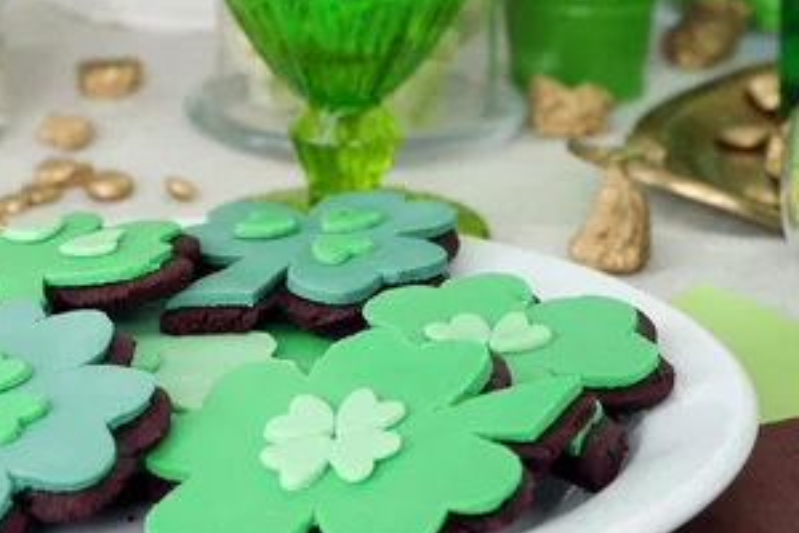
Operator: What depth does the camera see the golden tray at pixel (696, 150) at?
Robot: Depth: 86.5 cm.
